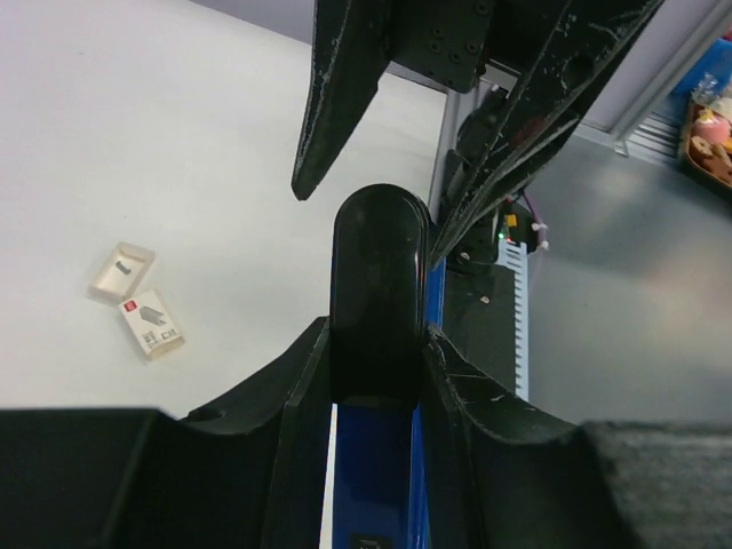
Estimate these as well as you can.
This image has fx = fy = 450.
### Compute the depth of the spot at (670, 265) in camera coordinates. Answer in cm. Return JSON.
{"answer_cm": 59.4}

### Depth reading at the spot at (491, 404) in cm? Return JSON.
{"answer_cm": 8.0}

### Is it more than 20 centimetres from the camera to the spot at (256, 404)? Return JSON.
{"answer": false}

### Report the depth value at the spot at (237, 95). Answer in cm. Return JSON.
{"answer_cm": 56.9}

